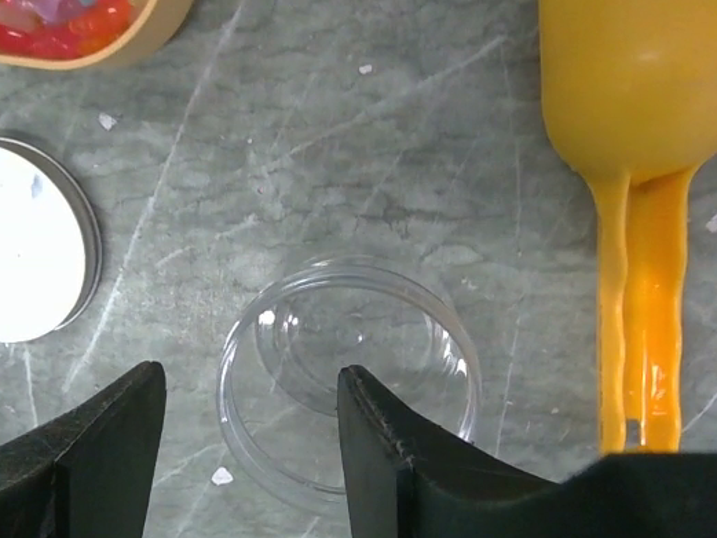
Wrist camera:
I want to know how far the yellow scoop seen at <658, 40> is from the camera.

It's roughly 16.3 cm from the lens.

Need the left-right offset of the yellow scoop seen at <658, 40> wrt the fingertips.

About 11.1 cm to the right, I think.

